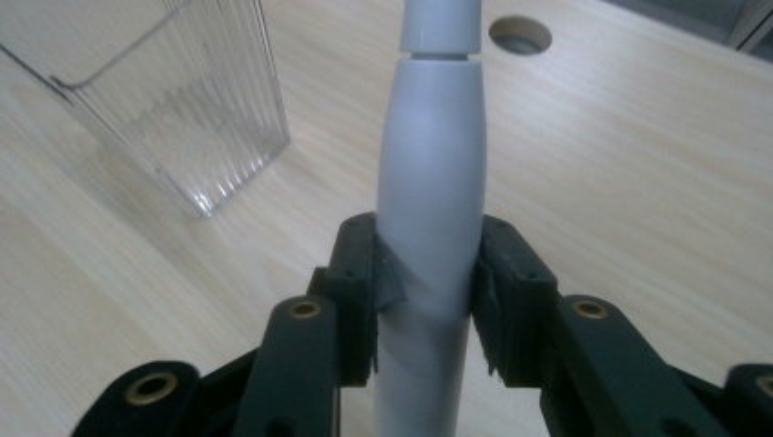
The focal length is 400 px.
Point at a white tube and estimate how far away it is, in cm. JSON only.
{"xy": [432, 150], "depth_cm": 7.8}
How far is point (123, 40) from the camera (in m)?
0.24
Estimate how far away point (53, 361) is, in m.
0.19
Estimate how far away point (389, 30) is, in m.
0.32
